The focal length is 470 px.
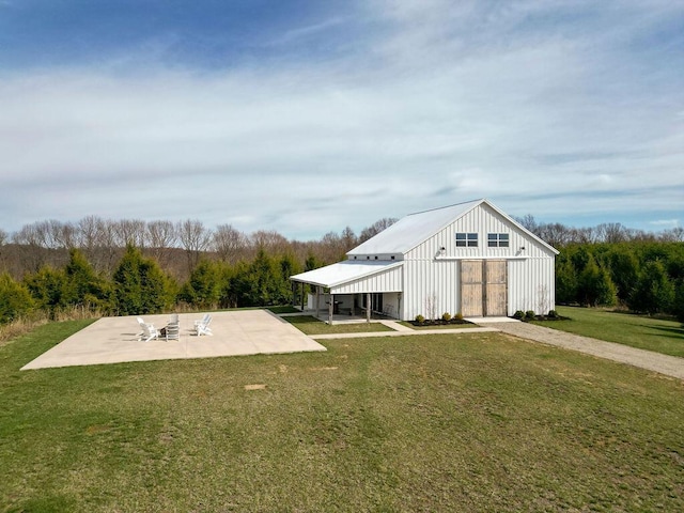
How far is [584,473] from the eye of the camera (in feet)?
20.8

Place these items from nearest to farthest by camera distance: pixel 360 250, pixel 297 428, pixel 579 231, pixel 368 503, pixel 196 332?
pixel 368 503 → pixel 297 428 → pixel 196 332 → pixel 360 250 → pixel 579 231

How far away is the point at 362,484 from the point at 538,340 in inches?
483

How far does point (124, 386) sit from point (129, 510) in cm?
569

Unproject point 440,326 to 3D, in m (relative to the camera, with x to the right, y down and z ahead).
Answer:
(4.14, 2.93, 19.66)

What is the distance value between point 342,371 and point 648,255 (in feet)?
91.9

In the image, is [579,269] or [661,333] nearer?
[661,333]

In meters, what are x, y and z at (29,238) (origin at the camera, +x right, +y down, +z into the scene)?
(-29.47, -1.66, 44.28)

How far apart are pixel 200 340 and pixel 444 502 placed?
12487 mm

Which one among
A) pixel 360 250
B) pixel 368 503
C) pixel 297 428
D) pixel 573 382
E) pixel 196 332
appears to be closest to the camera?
pixel 368 503

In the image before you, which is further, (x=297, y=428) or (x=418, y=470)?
(x=297, y=428)

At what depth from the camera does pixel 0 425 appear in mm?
8047

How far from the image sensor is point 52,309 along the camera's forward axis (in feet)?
78.0

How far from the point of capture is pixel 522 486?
5.99 metres

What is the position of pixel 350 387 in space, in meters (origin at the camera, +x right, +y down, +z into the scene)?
(0.18, 2.89, 10.38)

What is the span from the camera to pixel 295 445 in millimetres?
7266

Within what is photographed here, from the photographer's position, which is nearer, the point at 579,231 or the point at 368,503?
the point at 368,503

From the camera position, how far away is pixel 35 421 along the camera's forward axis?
325 inches

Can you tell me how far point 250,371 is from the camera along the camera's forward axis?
11.9 metres

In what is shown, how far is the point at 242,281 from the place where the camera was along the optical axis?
97.4ft

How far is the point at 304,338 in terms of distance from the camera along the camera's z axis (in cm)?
1656

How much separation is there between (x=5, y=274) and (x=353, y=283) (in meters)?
15.9

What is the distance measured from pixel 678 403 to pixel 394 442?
20.3ft
